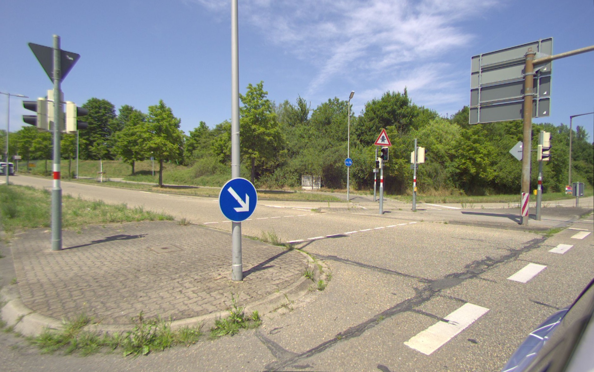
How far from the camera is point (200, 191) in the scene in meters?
27.7

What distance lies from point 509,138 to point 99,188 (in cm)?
4430

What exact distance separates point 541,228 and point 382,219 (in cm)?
491

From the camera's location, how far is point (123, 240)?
7343mm

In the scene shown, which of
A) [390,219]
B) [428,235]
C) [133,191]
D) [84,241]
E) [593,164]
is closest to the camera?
[84,241]

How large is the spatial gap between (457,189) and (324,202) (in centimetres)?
1878

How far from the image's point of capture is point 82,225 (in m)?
8.98

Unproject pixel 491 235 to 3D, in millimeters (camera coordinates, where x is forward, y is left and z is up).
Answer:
(8626, -5575, -1420)

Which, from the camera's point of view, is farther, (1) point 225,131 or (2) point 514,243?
(1) point 225,131

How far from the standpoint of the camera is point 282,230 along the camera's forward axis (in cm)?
917

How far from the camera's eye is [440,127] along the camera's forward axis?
3530cm

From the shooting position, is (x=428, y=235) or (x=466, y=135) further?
(x=466, y=135)

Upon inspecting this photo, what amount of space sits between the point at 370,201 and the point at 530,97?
1291cm

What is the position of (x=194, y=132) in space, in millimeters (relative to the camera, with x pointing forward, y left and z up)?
(57274, 18442, 8954)

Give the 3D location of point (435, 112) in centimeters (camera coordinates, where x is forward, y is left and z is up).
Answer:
(4250, -1969, 922)

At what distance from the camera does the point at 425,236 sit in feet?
27.1

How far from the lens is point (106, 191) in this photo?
85.6ft

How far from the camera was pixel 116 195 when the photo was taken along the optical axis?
890 inches

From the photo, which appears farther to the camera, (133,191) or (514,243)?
(133,191)

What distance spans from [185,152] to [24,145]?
2545cm

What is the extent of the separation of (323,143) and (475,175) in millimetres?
17162

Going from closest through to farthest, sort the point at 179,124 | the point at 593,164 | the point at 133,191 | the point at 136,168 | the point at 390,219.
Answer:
1. the point at 390,219
2. the point at 133,191
3. the point at 136,168
4. the point at 179,124
5. the point at 593,164

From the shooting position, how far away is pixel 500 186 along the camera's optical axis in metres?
36.4
